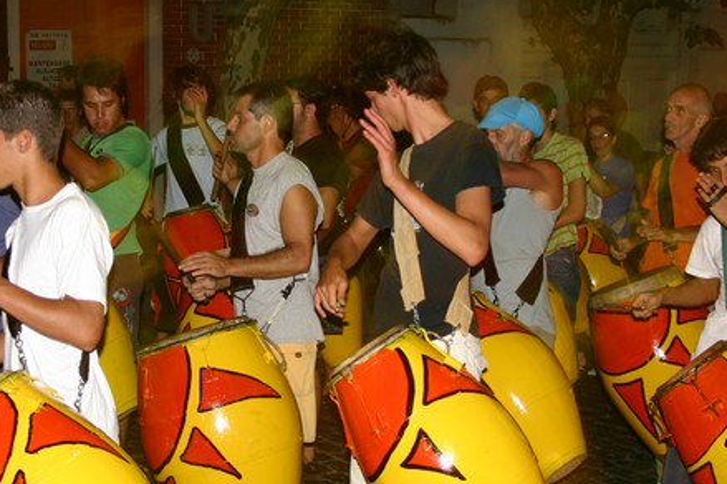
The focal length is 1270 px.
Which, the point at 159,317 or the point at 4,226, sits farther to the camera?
the point at 159,317

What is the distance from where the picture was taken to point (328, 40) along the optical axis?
18.3 metres

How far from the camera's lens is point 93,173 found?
641cm

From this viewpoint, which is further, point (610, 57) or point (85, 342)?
point (610, 57)

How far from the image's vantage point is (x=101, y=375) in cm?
419

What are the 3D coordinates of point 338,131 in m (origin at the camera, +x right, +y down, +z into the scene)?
(-0.18, -0.81, 9.40)

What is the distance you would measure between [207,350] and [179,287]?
231 cm

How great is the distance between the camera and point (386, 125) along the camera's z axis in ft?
14.3

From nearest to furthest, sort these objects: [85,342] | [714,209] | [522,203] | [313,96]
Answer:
[85,342] → [714,209] → [522,203] → [313,96]

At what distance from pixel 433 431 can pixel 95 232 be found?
1.27 m

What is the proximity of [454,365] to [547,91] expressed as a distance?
13.6 feet

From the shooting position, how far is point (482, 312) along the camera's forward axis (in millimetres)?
5707

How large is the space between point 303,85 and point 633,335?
2.71 meters

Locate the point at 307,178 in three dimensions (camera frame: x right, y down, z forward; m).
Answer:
(-0.26, -0.29, 5.79)

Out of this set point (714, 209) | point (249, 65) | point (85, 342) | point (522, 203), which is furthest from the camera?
point (249, 65)

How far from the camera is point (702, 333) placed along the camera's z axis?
206 inches

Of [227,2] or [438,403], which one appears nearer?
[438,403]

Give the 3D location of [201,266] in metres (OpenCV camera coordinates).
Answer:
(-0.67, 0.10, 5.21)

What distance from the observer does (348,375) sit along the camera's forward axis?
428 centimetres

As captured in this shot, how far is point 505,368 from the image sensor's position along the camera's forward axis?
18.3 ft

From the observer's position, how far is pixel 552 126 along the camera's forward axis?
818cm

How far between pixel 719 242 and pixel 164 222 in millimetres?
3198

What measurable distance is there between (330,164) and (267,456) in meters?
2.58
